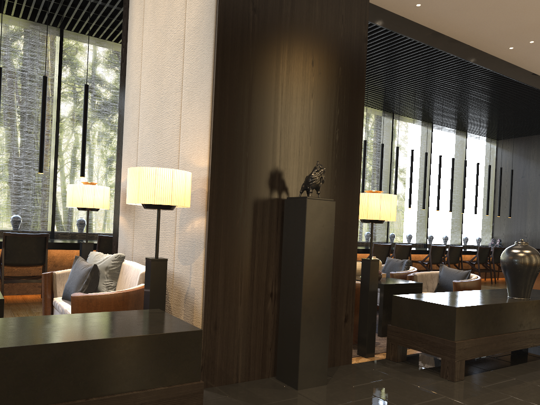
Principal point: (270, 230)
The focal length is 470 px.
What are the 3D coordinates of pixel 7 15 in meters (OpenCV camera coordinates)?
(-3.84, -3.13, 6.82)

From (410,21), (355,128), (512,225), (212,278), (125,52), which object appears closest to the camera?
(212,278)

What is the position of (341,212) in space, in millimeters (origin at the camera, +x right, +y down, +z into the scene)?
(532, -132, 3453)

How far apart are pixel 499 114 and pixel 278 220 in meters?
9.90

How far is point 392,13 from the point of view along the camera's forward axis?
670 centimetres

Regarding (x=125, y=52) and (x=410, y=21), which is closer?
(x=125, y=52)

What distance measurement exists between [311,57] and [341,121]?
50cm

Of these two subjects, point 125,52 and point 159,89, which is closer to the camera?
point 159,89

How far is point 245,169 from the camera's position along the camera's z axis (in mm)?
2986

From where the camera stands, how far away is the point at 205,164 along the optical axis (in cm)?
297

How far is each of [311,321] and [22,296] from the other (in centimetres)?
450

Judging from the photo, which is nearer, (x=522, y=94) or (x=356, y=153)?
(x=356, y=153)

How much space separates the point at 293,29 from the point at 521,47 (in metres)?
6.28

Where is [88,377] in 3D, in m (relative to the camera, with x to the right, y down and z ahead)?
(-0.73, 0.60, 1.89)

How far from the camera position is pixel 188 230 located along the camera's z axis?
3.15 metres

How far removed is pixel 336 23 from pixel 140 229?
2.27 m

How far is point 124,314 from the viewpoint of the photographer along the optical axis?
2.44 meters

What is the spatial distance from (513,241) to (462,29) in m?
8.14

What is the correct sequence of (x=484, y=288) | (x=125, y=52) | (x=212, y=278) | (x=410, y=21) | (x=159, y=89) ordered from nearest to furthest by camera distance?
1. (x=212, y=278)
2. (x=159, y=89)
3. (x=125, y=52)
4. (x=410, y=21)
5. (x=484, y=288)

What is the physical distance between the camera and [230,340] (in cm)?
296

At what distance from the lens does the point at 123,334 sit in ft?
6.61

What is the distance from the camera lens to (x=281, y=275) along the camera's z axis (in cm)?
310

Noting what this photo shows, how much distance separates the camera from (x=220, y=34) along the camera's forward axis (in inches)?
113
